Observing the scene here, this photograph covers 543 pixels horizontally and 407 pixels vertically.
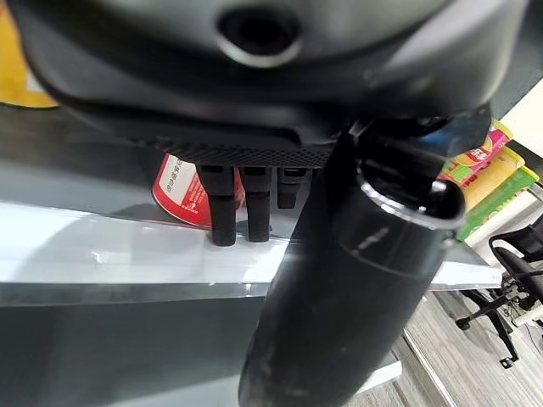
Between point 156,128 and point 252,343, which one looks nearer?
point 156,128

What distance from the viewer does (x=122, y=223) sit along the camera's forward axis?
0.455 feet

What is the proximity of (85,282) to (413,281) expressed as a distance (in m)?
0.133

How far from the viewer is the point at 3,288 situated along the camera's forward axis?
101 millimetres

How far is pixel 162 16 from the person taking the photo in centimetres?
4.0

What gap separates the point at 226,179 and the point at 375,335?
0.092 m

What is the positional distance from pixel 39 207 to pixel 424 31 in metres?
0.176

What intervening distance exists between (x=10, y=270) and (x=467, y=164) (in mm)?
484

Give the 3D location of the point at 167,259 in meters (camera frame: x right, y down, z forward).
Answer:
(-0.063, 0.025, 0.140)

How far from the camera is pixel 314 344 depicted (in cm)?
7.8

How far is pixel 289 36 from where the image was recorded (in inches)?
1.66

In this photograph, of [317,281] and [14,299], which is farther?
[14,299]

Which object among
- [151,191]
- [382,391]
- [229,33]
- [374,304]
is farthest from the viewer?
[382,391]

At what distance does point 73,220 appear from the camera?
0.414ft

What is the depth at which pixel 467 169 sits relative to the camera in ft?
1.252

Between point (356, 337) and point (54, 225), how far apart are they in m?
0.140

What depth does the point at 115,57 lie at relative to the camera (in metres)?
0.044

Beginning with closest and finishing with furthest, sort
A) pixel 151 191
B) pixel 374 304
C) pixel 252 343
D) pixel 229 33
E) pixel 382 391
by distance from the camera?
pixel 229 33, pixel 374 304, pixel 252 343, pixel 151 191, pixel 382 391

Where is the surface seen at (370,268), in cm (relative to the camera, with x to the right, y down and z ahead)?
(2.2, 1.3, 6.3)

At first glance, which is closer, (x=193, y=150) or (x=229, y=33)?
(x=229, y=33)

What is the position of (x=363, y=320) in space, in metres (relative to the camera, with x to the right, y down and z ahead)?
(0.022, 0.029, 0.070)

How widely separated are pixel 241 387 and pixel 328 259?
0.272 ft

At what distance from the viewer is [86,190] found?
161 millimetres
